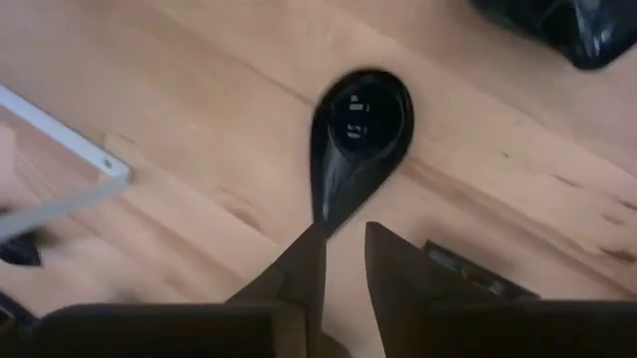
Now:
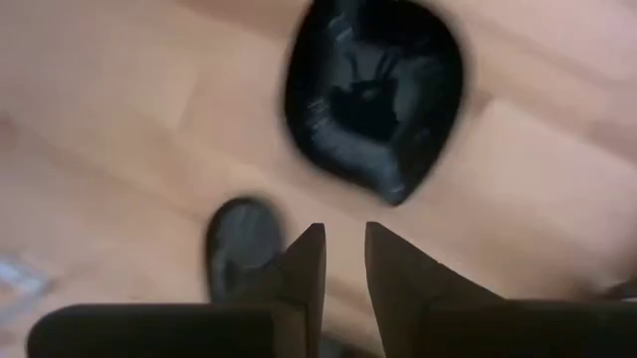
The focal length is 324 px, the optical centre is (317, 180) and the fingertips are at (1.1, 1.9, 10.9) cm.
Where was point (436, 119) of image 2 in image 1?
out of view
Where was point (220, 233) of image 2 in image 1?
[330, 116]
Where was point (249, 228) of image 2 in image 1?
[366, 111]
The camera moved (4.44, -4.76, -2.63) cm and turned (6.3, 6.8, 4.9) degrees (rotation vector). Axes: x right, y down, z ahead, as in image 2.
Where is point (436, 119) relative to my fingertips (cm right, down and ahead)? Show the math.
In image 1: out of view, so can't triangulate
Depth by eye ≈ 16.2 cm
Right of the camera = (x - centre x) × depth / focal length = (436 - 317) × 16.2 / 324 = 6.0 cm
Down from the camera = (y - centre y) × depth / focal length = (119 - 180) × 16.2 / 324 = -3.0 cm
From the fingertips = (right, down, depth) - fingertips = (6.0, -3.0, 16.2) - (1.1, 1.9, 10.9) = (4.9, -4.9, 5.3) cm
If I closed now, would that point be between the fingertips? no
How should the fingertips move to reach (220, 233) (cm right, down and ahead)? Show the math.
In image 1: (330, 116)
Lens distortion: small
Corrected for the turn = (330, 116) rotated by (-6.3, -6.8, -4.9) degrees = (288, 153)
Disparity in y = 153 - 233 = -80 px
Pixels from centre = 153 - 180 = -27 px
Depth = (focal length × move down - pixels from centre × move ahead) / disparity = (324 × (-4.76) - (-27) × (-2.63)) / (-80) = (-1542.24 - 71.01) / (-80) = -1613.25 / (-80) = 20.2 cm
Right of the camera = (x - centre x) × depth / focal length = (220 - 317) × 20.2 / 324 = -6.0 cm
Down from the camera = (y - centre y) × depth / focal length = (233 - 180) × 20.2 / 324 = 3.3 cm
From the fingertips = (right, down, depth) - fingertips = (-6.0, 3.3, 20.2) - (1.1, 1.9, 10.9) = (-7.1, 1.4, 9.3) cm
If I closed now, would that point be between the fingertips? no
